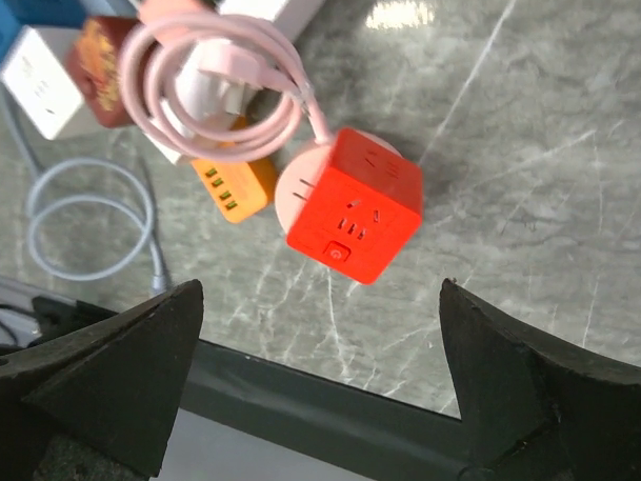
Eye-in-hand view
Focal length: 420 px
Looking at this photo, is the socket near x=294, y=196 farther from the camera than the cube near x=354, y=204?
yes
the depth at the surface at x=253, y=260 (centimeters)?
40.3
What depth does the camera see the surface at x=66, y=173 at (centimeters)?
46.5
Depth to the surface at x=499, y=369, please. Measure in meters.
0.093
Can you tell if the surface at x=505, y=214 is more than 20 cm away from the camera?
yes
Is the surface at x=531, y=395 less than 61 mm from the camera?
no
